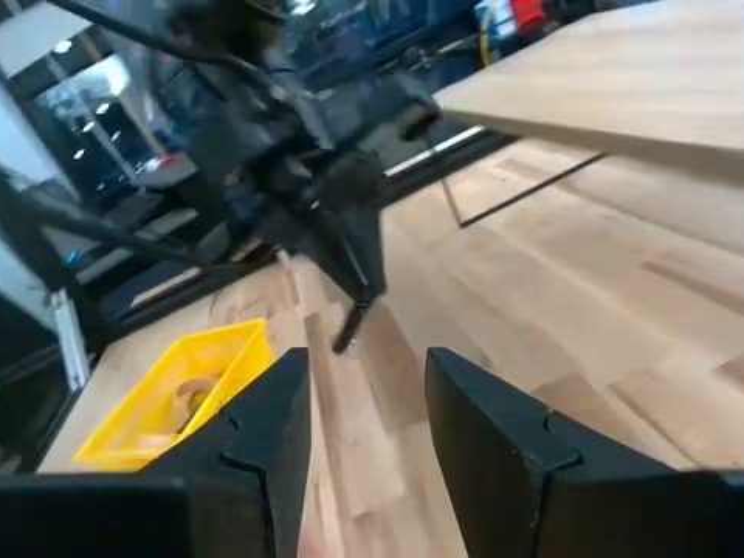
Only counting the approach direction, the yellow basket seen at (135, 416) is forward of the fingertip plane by 10.6in.
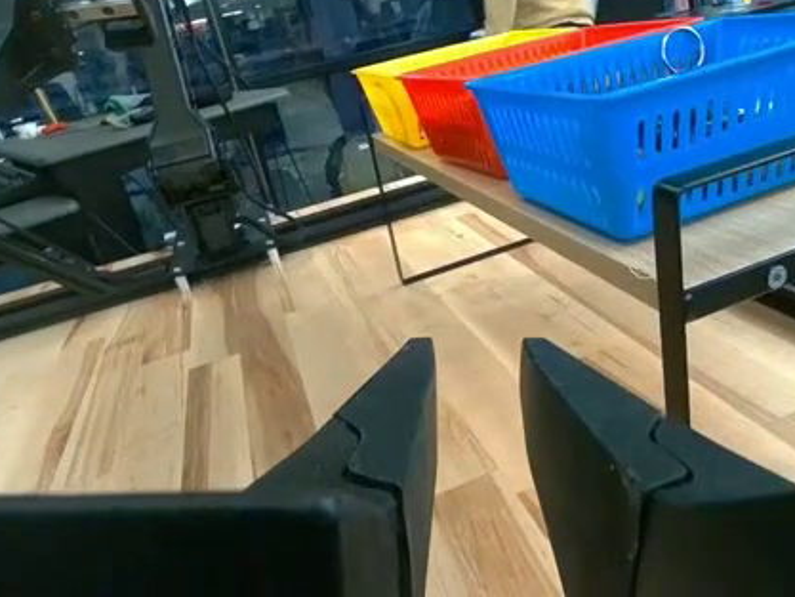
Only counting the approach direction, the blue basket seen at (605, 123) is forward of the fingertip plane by 4.1in.
